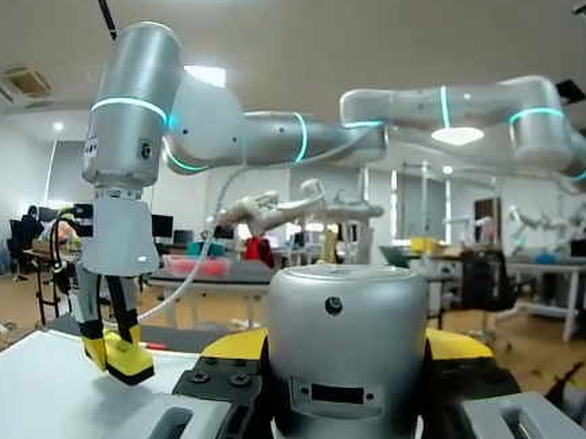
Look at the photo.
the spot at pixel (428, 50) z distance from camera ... 202 cm
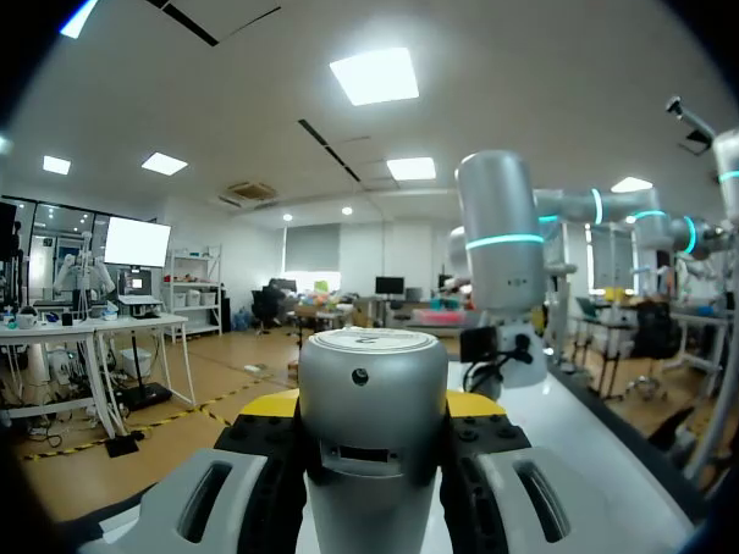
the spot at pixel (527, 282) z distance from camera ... 24 cm
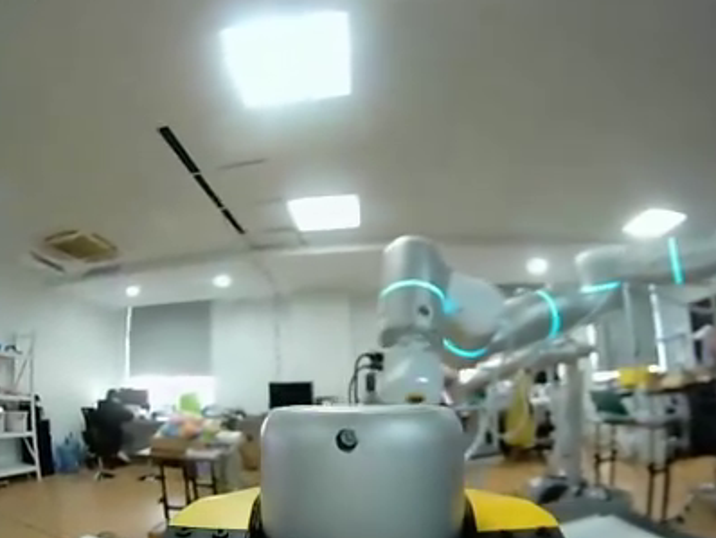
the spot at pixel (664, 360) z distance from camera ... 371 cm
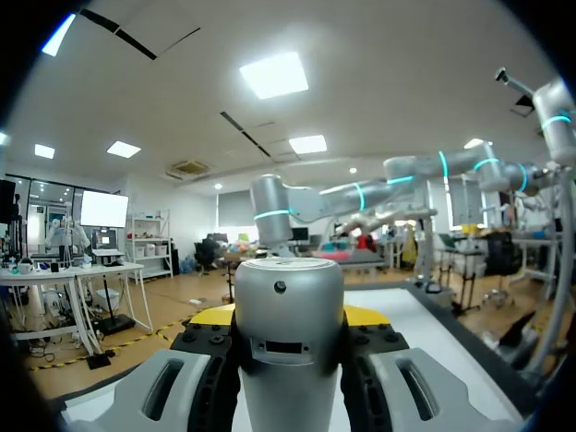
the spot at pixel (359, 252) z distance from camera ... 203 cm
